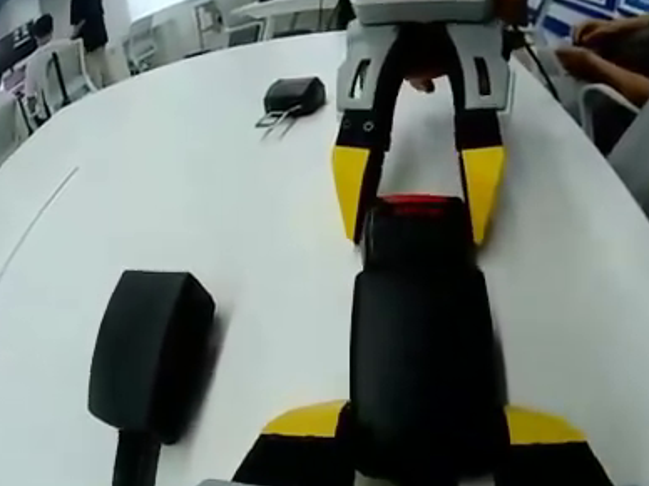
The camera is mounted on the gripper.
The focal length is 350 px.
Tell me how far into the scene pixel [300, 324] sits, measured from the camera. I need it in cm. 15.9 cm
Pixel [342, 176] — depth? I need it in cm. 18.0 cm
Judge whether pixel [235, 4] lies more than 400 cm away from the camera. nope
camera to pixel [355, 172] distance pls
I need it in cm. 17.8 cm
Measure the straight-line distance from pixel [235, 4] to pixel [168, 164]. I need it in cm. 211.1 cm
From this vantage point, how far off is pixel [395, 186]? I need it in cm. 21.7 cm
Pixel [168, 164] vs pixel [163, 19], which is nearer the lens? pixel [168, 164]
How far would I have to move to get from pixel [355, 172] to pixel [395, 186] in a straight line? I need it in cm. 4.9 cm
